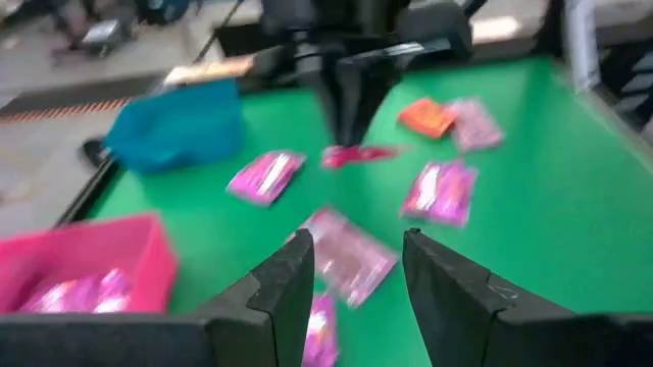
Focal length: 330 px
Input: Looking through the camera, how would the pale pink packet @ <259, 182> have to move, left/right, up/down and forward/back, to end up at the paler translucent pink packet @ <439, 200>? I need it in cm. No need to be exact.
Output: Right by 21 centimeters / down by 2 centimeters / back by 7 centimeters.
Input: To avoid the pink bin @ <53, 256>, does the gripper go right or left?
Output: Right.
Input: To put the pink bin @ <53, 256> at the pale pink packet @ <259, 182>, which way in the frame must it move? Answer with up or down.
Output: Up.
